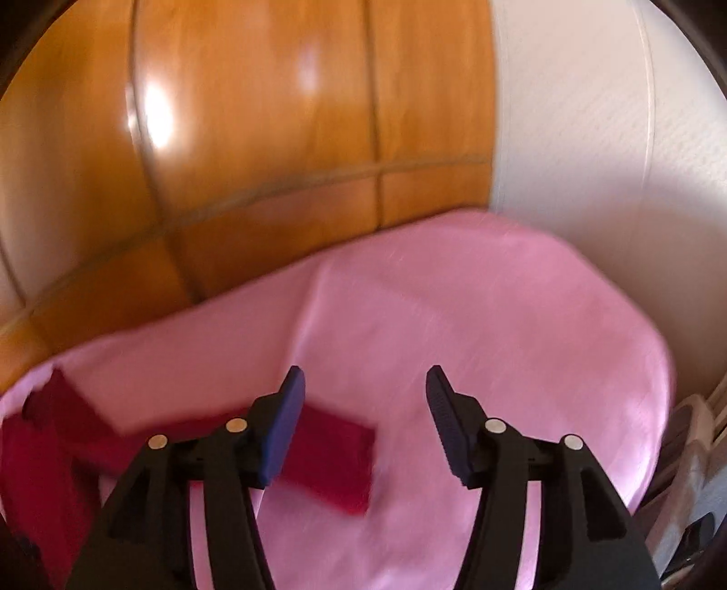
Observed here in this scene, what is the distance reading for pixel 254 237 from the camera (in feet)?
1.396

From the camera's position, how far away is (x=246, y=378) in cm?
26.7

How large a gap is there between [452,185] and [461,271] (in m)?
0.279

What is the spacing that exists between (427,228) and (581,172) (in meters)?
0.383

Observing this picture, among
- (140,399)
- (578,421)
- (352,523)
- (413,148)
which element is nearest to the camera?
(352,523)

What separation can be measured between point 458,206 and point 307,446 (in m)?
0.583

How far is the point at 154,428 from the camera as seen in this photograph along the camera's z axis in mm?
212

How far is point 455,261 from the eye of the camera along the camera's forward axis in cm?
39.8

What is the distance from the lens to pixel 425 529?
151 mm

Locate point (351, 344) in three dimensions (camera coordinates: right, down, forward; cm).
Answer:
(-1.0, 4.6, 29.8)

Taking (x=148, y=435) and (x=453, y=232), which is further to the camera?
(x=453, y=232)

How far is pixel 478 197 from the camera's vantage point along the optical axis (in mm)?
613

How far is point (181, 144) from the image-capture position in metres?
0.281

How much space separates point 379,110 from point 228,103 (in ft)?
0.786

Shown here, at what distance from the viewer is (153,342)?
0.311m

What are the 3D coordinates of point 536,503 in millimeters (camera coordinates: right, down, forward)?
(143, 164, 149)

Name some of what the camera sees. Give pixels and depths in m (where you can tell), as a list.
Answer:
- pink sheet (477, 327): 0.300 m
- white wall (591, 136)

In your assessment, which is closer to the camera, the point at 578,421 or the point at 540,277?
the point at 578,421
